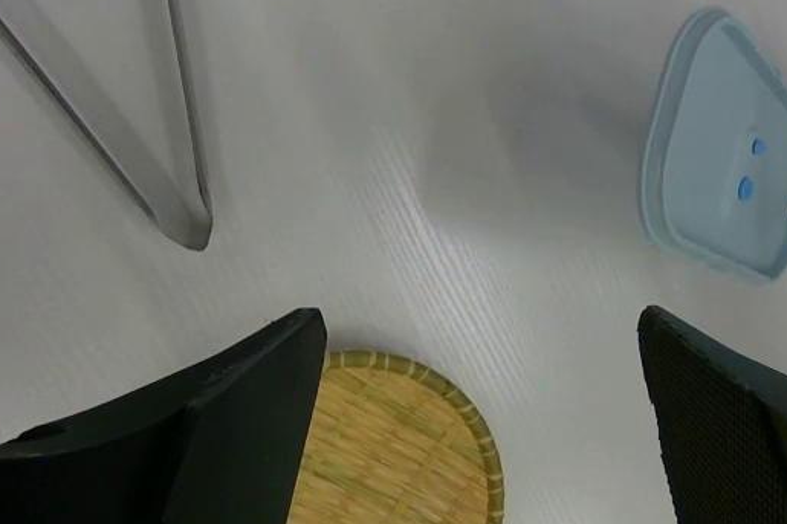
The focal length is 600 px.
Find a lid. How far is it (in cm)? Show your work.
Location: (731, 152)
Edges: (708, 263), (756, 46)
Span in the image = √((756 − 708)² + (263 − 46)²) = 222 px
Real span ≈ 9.8 cm
Distance = focal length × real span / span in the image = 600 × 9.8 / 222 = 26.5 cm
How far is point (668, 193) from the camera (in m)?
0.236
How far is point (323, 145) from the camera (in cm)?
29.9
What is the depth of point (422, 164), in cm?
32.1
